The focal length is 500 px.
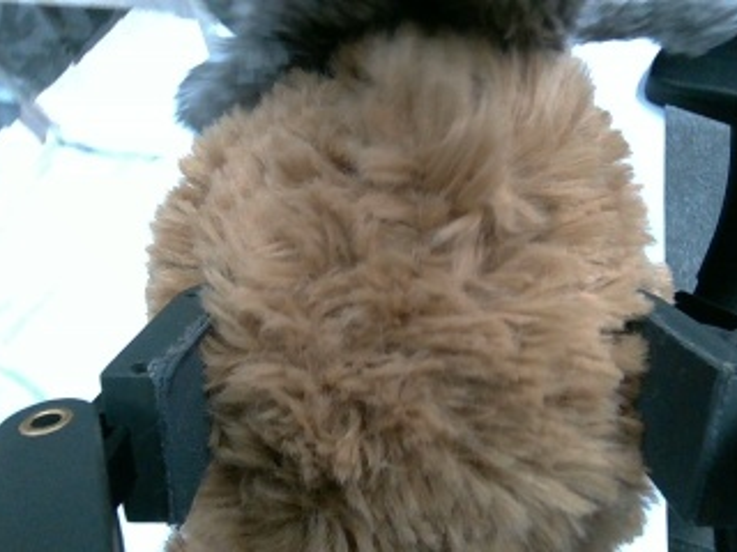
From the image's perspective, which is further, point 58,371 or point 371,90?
point 58,371

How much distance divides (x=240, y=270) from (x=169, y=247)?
0.02 m

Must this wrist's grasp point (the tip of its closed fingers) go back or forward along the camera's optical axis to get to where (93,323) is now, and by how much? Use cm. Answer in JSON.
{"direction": "forward", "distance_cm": 21.4}

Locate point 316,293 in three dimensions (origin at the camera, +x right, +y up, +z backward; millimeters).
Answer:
(-8, -3, -76)

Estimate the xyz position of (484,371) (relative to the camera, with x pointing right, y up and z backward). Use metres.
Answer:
(0.017, -0.014, -0.072)

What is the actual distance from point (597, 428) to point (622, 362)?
0.45 inches

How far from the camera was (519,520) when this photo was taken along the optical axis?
2.84 inches

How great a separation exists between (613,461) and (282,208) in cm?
6.6

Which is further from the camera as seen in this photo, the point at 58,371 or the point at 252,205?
the point at 58,371

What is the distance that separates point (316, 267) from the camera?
3.08 inches

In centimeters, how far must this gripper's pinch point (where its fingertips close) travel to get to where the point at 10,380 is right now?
31.0

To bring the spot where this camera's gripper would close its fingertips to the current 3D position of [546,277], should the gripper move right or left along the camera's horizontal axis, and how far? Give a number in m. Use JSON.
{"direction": "right", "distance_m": 0.018}

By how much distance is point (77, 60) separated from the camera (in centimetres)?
49.4

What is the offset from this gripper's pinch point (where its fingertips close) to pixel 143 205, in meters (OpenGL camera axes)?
(-0.183, 0.061, -0.269)

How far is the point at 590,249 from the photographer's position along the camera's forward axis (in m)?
0.08

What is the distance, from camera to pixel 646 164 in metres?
0.38

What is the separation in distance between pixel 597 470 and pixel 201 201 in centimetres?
8.1

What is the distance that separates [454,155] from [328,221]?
0.02 m

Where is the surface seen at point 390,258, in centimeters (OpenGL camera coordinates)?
(0.3, 0.3, -7.6)

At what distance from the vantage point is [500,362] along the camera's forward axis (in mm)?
73

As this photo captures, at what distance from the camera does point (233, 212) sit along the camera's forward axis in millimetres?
85

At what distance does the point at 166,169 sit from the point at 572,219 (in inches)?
15.12

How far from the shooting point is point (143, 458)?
66 millimetres

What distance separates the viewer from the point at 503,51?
83 millimetres
